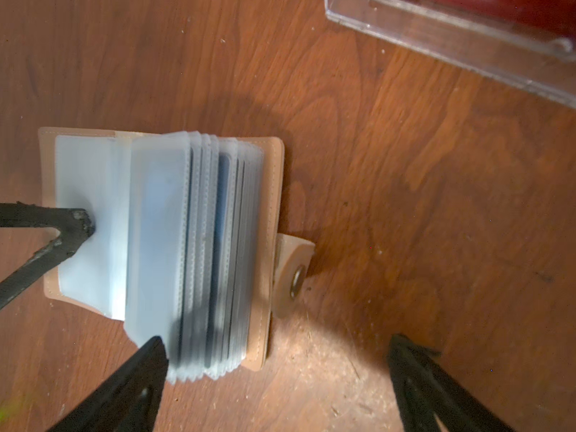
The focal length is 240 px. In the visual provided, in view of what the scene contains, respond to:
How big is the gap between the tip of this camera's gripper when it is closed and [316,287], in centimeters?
2.9

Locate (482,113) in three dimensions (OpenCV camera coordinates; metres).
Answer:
(0.069, -0.034, 0.088)

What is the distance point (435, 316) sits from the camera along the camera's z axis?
97 millimetres

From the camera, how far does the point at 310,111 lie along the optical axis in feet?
0.35

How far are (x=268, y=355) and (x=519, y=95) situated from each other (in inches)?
5.48

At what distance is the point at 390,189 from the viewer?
0.10 meters

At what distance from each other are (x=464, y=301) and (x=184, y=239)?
0.11 metres

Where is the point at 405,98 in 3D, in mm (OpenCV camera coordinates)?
(45, -42, 95)

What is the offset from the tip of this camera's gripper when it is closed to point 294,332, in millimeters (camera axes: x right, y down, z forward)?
(6, 2, 19)

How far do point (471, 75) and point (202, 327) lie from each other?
13.4cm

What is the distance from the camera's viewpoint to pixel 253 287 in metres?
0.12

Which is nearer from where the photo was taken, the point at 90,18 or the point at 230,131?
the point at 230,131

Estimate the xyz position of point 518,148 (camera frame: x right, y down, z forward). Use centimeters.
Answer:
(7.9, -2.2, 8.6)

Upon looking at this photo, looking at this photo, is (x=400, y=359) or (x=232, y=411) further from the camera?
(x=232, y=411)

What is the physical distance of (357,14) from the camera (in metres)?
0.10

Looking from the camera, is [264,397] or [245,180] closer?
[245,180]

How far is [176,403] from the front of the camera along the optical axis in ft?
0.46

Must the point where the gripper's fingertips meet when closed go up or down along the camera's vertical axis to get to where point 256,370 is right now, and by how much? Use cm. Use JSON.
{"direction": "down", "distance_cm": 2.1}

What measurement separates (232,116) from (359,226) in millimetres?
79

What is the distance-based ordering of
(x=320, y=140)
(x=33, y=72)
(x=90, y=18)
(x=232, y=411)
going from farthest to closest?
(x=33, y=72), (x=90, y=18), (x=232, y=411), (x=320, y=140)

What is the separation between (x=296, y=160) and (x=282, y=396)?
4.17 inches

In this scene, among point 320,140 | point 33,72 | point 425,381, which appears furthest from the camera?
point 33,72

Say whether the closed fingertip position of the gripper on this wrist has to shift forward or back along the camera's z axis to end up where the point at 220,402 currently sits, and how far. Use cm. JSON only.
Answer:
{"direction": "forward", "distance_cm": 3.5}

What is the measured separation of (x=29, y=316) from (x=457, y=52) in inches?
12.46

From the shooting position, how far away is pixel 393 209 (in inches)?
3.89

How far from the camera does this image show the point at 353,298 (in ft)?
0.35

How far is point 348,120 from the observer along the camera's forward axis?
0.336 feet
